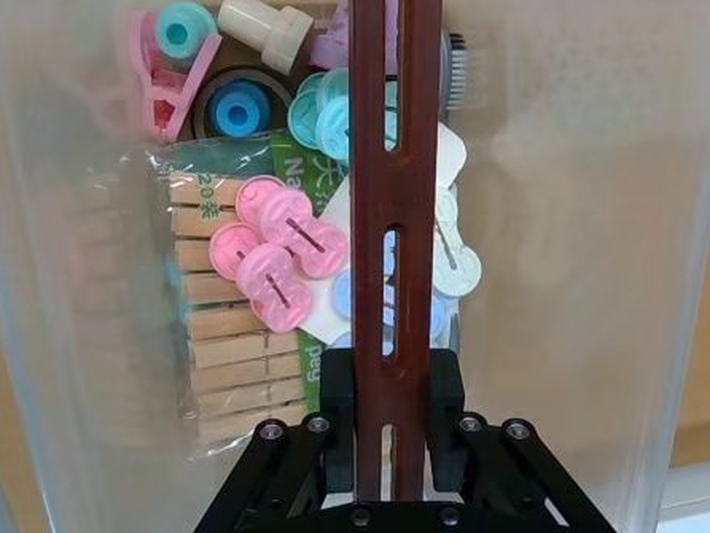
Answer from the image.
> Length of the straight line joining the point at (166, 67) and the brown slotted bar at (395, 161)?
15.5 cm.
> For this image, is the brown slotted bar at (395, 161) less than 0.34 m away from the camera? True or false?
True.
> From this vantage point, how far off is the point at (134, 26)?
25.9 cm.
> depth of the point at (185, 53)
25.8 cm.
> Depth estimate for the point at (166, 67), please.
26.4 cm.
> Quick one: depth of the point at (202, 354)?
28.3 cm.
